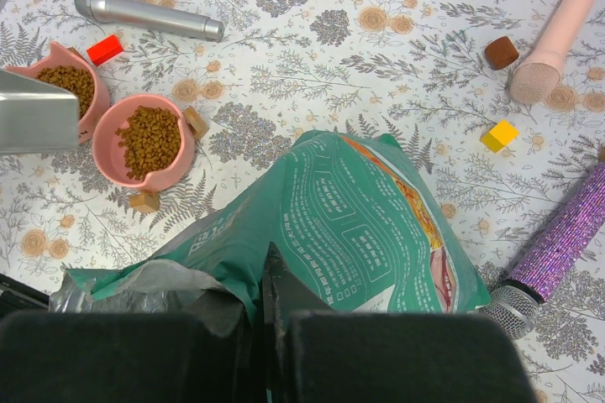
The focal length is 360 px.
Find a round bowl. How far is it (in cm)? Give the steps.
Pixel: (159, 180)
Edges: (95, 132), (194, 151)
Size in the image = √((194 − 95)² + (151 − 132)²) = 101 px
Actual size ≈ 13.4 cm
Distance from the camera = focal length × actual size ÷ size in the image = 360 × 13.4 ÷ 101 = 47.8 cm
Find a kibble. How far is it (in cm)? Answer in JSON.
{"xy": [67, 77], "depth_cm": 50.7}
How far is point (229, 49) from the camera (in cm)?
53.7
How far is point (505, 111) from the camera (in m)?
0.464
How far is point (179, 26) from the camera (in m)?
0.529
